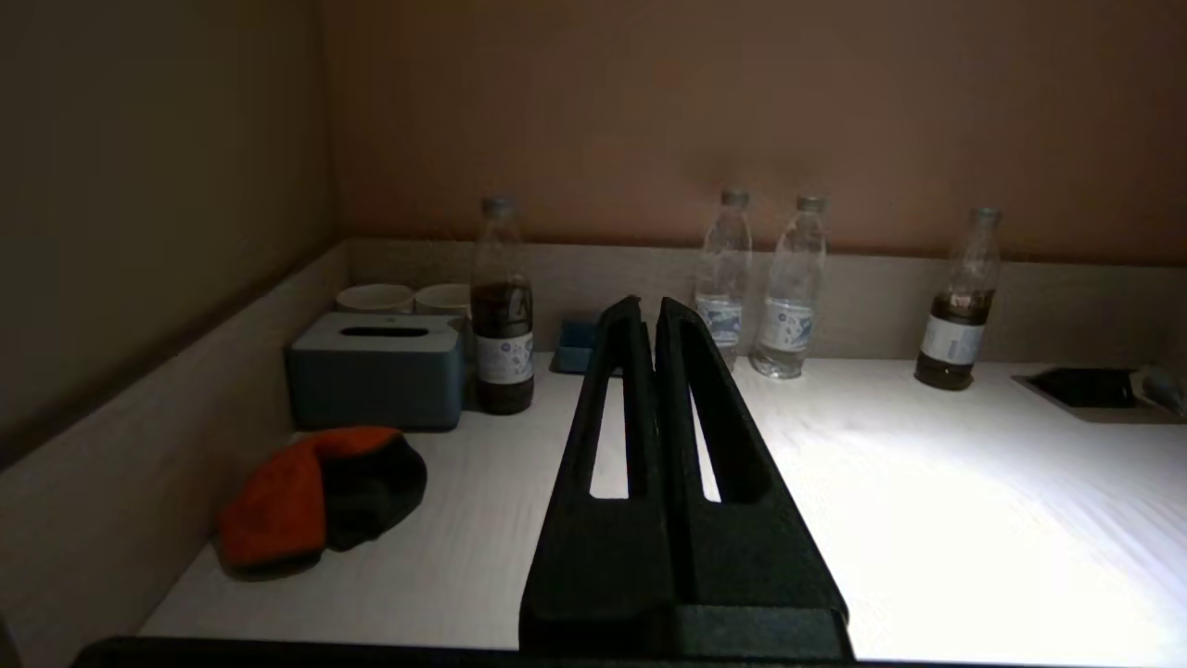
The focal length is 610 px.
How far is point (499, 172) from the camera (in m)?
0.731
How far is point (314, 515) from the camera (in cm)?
44.7
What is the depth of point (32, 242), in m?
0.309
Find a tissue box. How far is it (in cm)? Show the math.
Location: (376, 365)
Endpoints: (287, 371), (464, 371)
Apparent span = 464 - 287 = 177 px
True span ~ 16.5 cm
Distance from the camera = focal length * true span / apparent span = 610 * 16.5 / 177 = 56.9 cm
